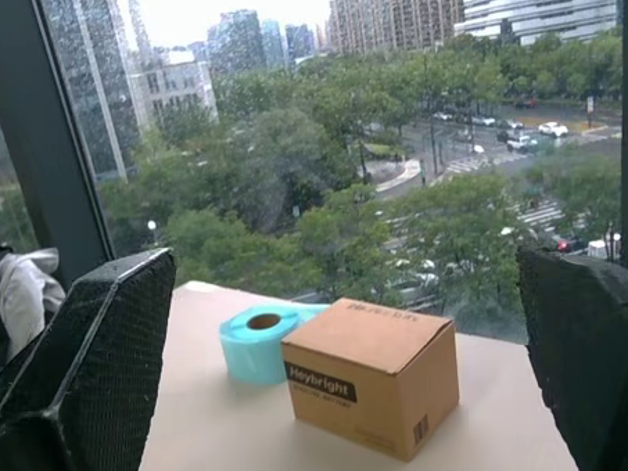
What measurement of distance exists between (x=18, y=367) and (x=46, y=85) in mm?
1221

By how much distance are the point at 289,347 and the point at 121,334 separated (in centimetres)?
41.3

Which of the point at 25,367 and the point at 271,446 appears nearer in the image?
the point at 25,367

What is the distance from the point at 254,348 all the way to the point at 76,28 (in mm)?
914

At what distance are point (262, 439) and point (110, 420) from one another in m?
0.448

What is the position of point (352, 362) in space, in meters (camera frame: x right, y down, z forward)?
(0.030, 0.099, 0.435)

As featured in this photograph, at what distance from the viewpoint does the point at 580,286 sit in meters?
0.083

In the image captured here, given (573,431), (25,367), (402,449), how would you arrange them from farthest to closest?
(402,449)
(573,431)
(25,367)

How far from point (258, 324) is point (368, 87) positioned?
573 millimetres

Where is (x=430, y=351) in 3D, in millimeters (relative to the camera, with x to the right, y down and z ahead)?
(90, 90, 433)

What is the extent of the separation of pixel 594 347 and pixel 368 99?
38.21 inches

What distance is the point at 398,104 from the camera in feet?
3.232

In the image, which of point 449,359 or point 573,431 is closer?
point 573,431

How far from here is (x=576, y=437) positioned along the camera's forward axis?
0.084 m

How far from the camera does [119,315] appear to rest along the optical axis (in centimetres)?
7.4

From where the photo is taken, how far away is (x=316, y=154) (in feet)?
3.616

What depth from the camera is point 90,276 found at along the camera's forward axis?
8.0cm

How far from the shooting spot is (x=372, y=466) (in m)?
0.438

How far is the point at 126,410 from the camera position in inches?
3.00

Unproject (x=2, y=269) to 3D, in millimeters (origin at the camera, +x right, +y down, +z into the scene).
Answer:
(-571, 62, 976)

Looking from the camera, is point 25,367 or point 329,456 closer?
point 25,367

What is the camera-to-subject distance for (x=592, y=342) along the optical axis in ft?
0.258

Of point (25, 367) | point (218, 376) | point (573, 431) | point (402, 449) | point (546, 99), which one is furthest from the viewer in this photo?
point (546, 99)
